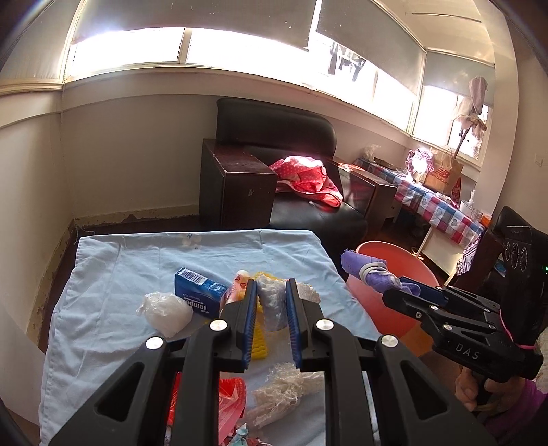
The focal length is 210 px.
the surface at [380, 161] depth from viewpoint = 69.8 in.
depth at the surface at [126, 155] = 37.6 in.
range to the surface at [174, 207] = 51.2 in.
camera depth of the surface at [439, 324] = 4.2 in.
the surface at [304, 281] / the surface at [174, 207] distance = 47.1 in.
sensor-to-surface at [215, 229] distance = 31.2 in.
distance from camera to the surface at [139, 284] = 11.4 in.
